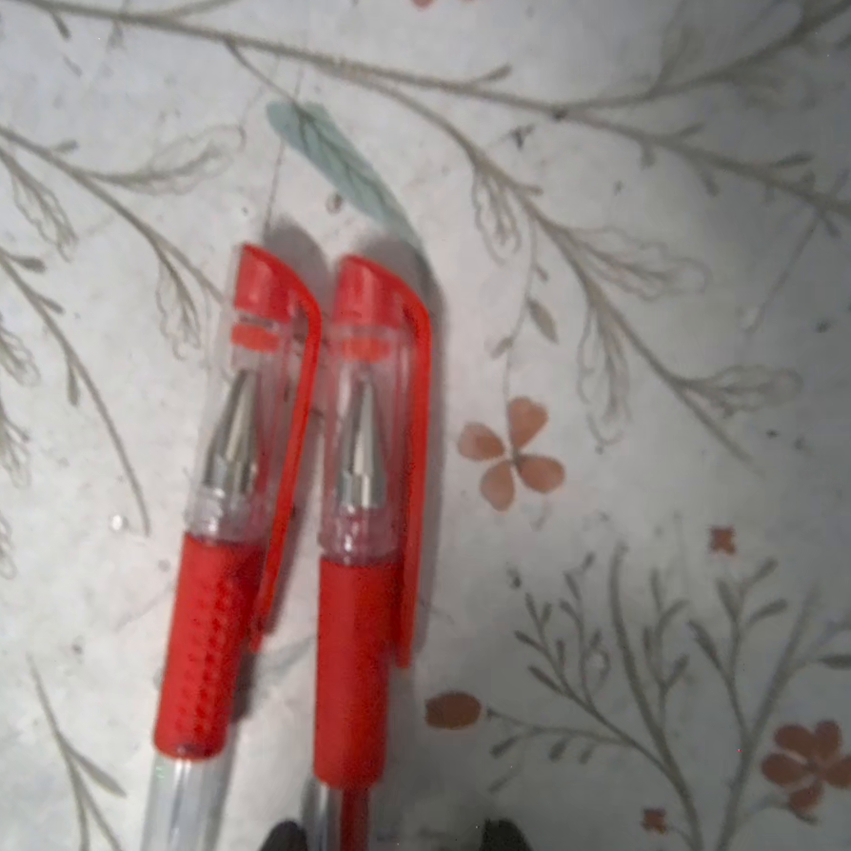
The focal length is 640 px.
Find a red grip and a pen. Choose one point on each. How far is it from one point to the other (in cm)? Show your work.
Red grip: at (217, 577), depth ~ 8.7 cm
Pen: at (262, 363), depth ~ 8.6 cm
Offset across the image ~ 2.8 cm
Depth offset = 8.7 - 8.6 = 0.1 cm
Distance = sqrt(offset across the image**2 + depth offset**2) = sqrt(2.8**2 + 0.1**2) = 2.8 cm
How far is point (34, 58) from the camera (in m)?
0.090
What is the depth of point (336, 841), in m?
0.096
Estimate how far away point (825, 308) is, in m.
0.082
